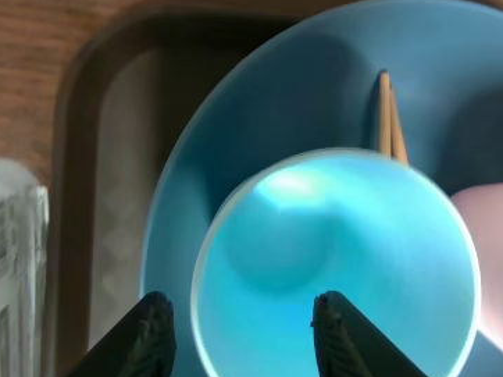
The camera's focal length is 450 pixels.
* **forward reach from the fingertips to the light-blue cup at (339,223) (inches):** 3.3
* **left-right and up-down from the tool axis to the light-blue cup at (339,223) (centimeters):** right by 4.2, down by 3.5
